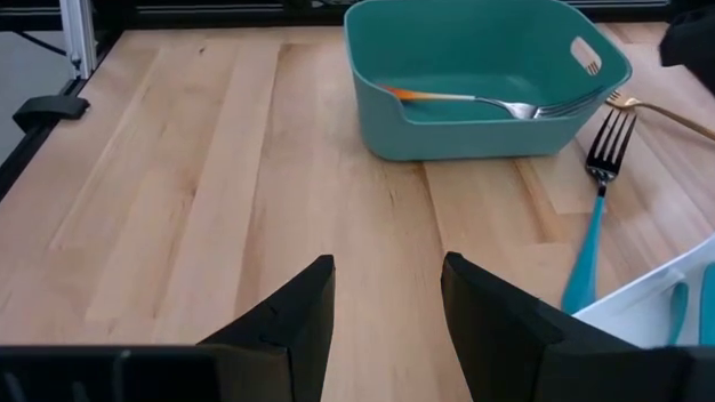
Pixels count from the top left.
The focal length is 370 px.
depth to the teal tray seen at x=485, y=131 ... 27.6 cm
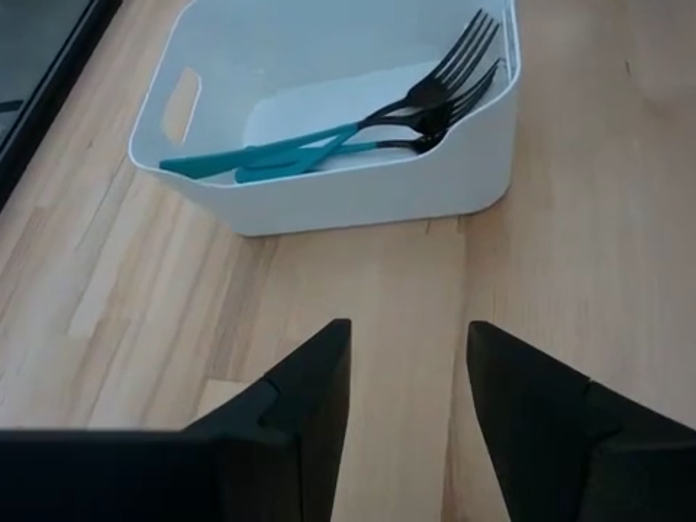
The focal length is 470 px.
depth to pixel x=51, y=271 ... 34.7 cm
